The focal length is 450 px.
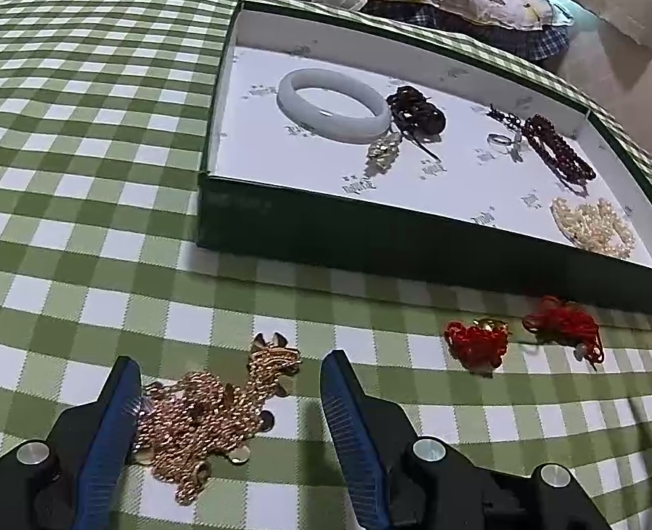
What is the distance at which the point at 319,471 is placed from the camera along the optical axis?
0.122m

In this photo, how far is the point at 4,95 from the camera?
0.618ft

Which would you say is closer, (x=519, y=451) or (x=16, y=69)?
(x=519, y=451)

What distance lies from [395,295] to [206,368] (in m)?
0.080

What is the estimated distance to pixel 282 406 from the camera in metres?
0.132

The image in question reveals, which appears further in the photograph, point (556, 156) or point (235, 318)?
point (556, 156)

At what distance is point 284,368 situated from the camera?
139 mm

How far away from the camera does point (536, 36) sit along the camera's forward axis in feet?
4.023

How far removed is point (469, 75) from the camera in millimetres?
326

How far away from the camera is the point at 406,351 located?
0.159 meters

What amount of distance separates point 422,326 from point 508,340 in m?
0.043

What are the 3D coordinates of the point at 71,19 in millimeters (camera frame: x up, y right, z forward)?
(200, -193, 273)

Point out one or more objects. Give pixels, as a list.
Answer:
- gold chain [211, 422]

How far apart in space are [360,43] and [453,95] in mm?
88

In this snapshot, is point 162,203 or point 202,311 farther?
point 162,203

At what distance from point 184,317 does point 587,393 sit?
0.583ft

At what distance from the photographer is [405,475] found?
0.080m

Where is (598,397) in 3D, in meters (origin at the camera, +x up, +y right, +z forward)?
(-0.060, 0.131, 0.174)
